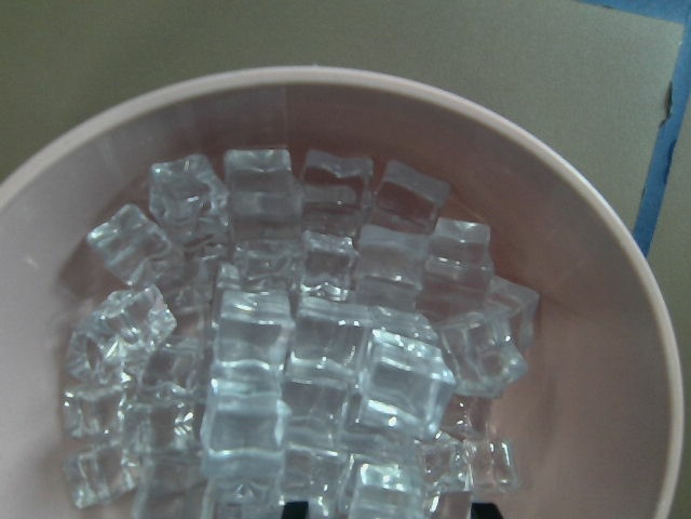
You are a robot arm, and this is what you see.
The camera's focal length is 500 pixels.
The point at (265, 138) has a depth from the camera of 0.151 m.
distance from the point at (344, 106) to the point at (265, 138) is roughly 0.036 m
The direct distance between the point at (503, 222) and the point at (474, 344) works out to 0.043 m.
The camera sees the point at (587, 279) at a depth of 0.145 m.
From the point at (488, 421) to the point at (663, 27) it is 0.178 m.
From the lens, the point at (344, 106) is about 0.124 m away.
